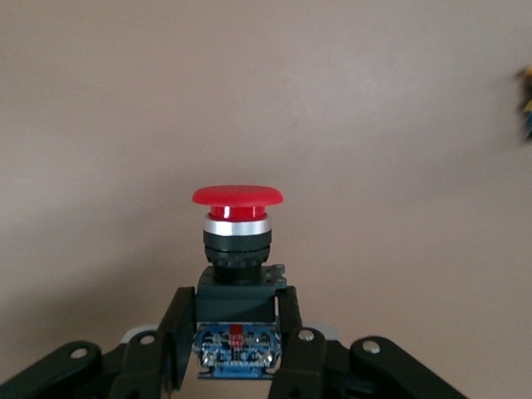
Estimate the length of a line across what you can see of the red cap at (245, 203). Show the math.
Actual size ≈ 3.7 cm
Opposite edges: (195, 203), (279, 203)
Apparent size = 279 − 195 = 84 px
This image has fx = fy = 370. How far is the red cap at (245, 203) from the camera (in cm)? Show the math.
Distance from the camera = focal length × actual size / apparent size = 370 × 3.7 / 84 = 16.3 cm
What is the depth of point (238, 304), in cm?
15.2
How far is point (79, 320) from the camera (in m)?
0.416
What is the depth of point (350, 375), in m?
0.104
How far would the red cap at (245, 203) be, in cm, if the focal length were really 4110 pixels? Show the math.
Distance from the camera = focal length × actual size / apparent size = 4110 × 3.7 / 84 = 181.0 cm
